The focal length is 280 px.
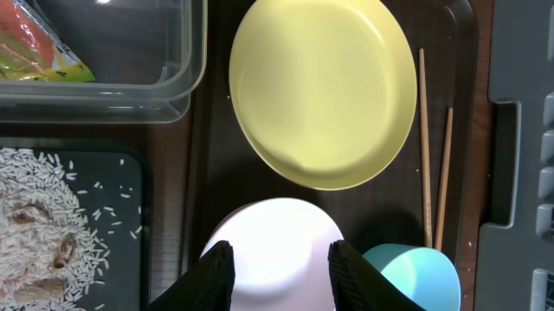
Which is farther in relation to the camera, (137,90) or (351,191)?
(351,191)

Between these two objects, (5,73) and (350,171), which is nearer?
(5,73)

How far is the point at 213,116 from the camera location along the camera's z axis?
22.7 centimetres

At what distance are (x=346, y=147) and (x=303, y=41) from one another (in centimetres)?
10.5

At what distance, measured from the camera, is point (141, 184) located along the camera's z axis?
21.1 cm

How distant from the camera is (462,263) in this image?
342mm

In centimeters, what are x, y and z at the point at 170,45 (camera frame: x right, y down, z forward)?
(-8.3, -8.5, 21.4)

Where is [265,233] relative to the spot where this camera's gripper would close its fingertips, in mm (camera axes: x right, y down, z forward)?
(-11, 32, 141)

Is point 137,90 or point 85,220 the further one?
point 85,220

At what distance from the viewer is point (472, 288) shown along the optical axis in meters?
0.351

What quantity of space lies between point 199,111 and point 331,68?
0.127m

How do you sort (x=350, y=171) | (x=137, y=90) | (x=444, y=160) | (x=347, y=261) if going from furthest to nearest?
(x=444, y=160), (x=350, y=171), (x=137, y=90), (x=347, y=261)

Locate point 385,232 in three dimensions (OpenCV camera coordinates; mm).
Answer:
(112, 81, 295)

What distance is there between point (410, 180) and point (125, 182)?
27.5 cm

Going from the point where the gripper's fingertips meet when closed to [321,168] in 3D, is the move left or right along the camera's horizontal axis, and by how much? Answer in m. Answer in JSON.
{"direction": "right", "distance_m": 0.040}

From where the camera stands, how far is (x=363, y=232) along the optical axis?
284 mm

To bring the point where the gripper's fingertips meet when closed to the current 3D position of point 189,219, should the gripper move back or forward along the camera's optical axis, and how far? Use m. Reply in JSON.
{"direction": "forward", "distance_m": 0.129}

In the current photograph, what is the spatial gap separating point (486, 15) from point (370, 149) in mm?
239

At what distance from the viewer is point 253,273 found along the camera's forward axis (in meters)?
0.236

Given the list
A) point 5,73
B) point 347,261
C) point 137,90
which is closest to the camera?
point 347,261

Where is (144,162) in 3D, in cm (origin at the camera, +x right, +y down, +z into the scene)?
(-10.2, 0.5, 21.1)

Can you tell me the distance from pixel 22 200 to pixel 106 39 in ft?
0.402

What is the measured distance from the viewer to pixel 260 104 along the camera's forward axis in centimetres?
23.7

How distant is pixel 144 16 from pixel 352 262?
222 millimetres

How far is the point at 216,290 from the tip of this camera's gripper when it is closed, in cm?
2.3

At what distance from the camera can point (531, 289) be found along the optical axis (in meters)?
0.303

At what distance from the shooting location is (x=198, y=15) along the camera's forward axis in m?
0.123
